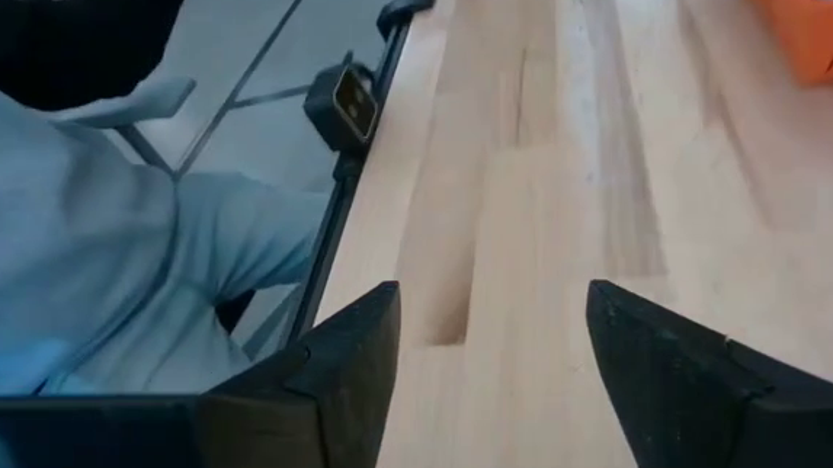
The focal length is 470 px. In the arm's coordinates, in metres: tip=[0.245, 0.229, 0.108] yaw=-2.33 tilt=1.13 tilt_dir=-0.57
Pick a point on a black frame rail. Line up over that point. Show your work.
Black frame rail: at (339, 201)
Where the gripper would land: (579, 443)
Error right in the image ~ -0.132 m
Error up in the image ~ 0.170 m
Image right, in the arm's axes = (cos(yaw), sin(yaw)) = (cos(-2.33), sin(-2.33)) = (-0.688, -0.725)
Image up, in the arm's axes = (-sin(yaw), cos(yaw)) = (0.725, -0.688)
Move = error right * image right + error up * image up = -0.132 * (-0.688, -0.725) + 0.170 * (0.725, -0.688) = (0.214, -0.021) m
Goal = tip + move = (0.245, 0.229) + (0.214, -0.021) = (0.459, 0.208) m
Distance to move = sqrt(0.214**2 + (-0.021)**2) = 0.215 m
Lined up to begin with (within 0.02 m)? 0.215 >= 0.02, so no
